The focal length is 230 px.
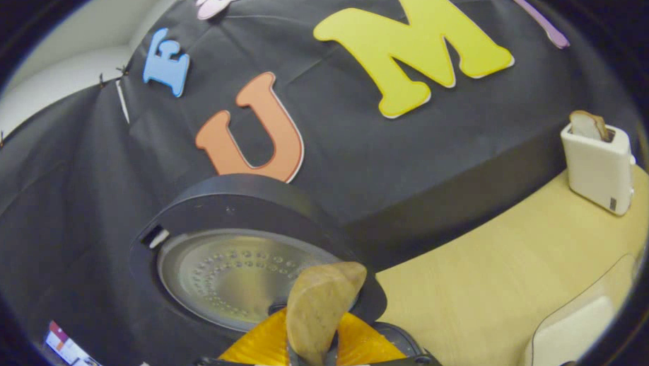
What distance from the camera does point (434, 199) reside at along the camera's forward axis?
50.1 cm

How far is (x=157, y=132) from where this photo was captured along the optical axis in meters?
0.62

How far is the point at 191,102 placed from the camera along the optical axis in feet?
1.93

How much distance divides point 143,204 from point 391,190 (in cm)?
70.8

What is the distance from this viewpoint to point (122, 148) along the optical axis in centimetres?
51.7

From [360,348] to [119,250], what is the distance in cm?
85.8

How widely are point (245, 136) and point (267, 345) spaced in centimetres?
57.6

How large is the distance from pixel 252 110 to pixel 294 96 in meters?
0.12

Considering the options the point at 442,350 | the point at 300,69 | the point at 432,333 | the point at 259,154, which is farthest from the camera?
the point at 259,154

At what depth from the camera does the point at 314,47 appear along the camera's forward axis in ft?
1.50

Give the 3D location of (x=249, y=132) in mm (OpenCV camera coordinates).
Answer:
(-187, -153, 568)

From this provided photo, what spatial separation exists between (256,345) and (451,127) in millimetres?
517

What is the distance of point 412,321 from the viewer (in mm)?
335

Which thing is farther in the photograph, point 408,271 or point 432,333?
point 408,271

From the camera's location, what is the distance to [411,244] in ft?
1.85

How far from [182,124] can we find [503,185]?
90.9 cm

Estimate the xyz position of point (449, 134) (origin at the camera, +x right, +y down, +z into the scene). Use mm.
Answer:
(265, -127, 440)

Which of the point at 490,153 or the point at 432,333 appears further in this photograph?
the point at 490,153

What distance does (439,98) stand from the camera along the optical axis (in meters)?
0.42

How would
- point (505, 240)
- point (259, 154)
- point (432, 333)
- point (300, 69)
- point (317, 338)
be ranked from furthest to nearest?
point (259, 154) → point (300, 69) → point (505, 240) → point (432, 333) → point (317, 338)

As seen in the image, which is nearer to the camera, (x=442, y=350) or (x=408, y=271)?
(x=442, y=350)

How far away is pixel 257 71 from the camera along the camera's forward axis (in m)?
0.52

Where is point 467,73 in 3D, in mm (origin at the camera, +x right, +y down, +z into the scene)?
(305, -281, 374)
